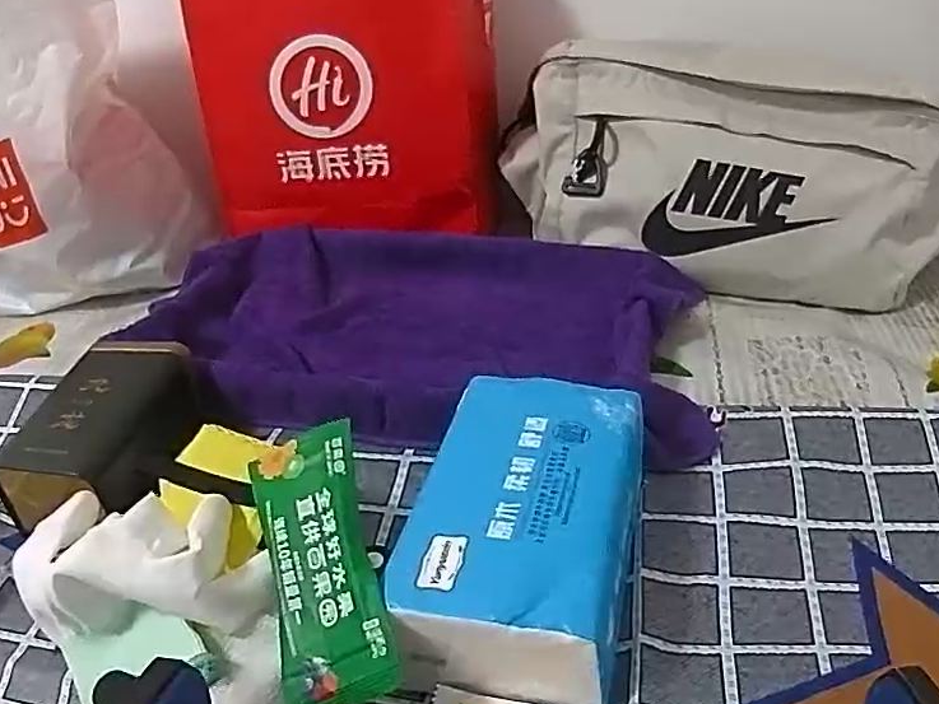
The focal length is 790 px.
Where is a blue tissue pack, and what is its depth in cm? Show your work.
Location: (507, 564)
Edges: (402, 531), (630, 552)
Apparent size = √((630 − 402)² + (552 − 531)²) = 229 px
Real size ≈ 9.2 cm
Depth = focal length × real size ÷ apparent size = 790 × 9.2 ÷ 229 = 31.7 cm
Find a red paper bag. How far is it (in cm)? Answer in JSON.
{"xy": [344, 64], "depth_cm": 52.8}
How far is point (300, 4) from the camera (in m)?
0.50
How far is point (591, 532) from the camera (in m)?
0.31
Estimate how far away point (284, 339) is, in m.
0.53
